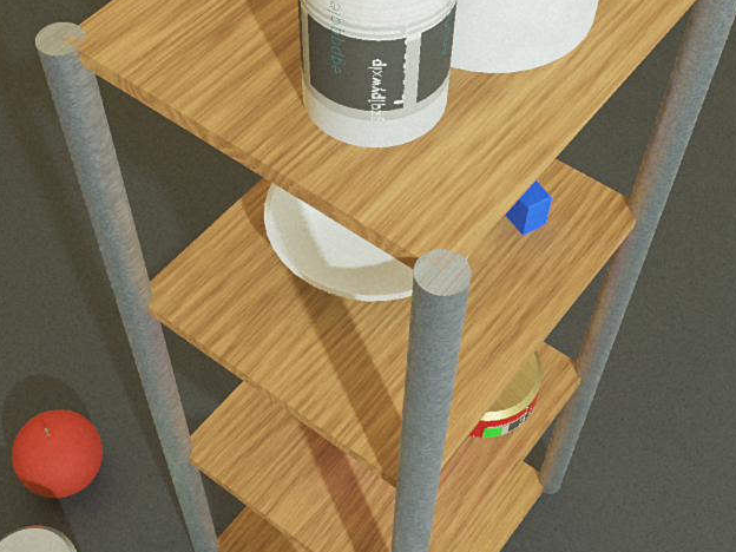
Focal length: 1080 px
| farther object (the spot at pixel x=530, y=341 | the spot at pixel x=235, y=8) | spot at pixel x=530, y=341 |
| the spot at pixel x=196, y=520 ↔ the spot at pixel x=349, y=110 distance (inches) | 20.8 |
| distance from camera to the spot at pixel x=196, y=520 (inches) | 33.7 |
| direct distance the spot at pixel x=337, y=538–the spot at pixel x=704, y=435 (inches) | 17.1 |
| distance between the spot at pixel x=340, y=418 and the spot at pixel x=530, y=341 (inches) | 4.6 |
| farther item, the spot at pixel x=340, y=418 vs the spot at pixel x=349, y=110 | spot at pixel x=340, y=418 |
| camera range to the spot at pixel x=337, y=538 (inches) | 29.1 |
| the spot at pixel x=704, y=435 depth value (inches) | 39.9 |
